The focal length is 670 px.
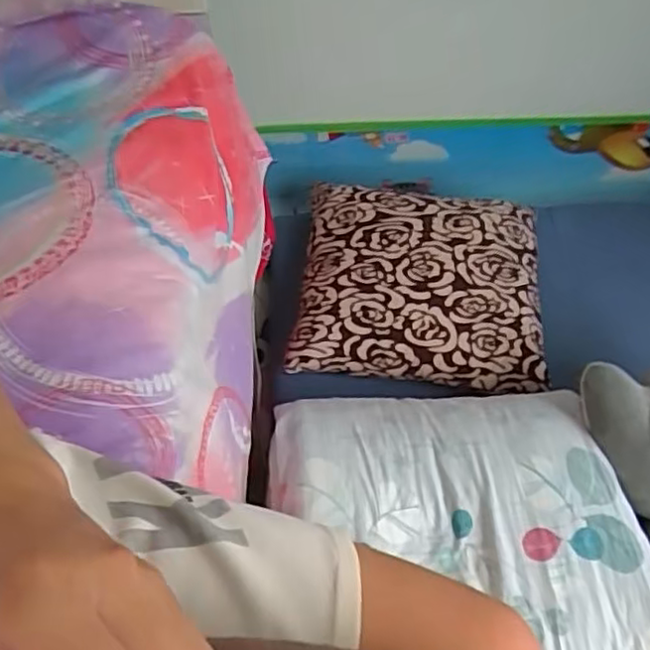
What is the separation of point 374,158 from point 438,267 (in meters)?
0.346

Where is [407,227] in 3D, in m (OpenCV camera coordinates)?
(0.138, -0.164, 1.129)

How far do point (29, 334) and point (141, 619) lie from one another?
516 mm

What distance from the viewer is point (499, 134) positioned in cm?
128.0

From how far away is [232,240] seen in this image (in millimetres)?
928

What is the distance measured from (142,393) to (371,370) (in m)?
0.484

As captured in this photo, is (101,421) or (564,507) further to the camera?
(564,507)

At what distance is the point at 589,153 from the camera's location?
1315 mm

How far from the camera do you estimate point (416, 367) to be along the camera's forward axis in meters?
1.060

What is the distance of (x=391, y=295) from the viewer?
1.066m

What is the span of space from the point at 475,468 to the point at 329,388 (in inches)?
12.18

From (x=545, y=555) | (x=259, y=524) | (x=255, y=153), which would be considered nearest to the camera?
(x=259, y=524)

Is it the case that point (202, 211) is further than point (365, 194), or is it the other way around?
point (365, 194)

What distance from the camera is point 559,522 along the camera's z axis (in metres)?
0.824

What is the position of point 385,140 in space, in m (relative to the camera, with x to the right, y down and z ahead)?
(0.116, -0.355, 1.286)

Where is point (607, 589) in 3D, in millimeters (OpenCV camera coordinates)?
(330, 310, 786)

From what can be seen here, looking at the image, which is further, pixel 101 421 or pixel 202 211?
pixel 202 211

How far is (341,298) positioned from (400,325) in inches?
4.18

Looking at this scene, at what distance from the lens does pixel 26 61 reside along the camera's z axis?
0.857m

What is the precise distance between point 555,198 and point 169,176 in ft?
2.863

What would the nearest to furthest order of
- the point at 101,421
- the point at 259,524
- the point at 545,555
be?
the point at 259,524 → the point at 101,421 → the point at 545,555

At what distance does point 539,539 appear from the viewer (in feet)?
2.663

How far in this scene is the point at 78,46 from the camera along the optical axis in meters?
0.844
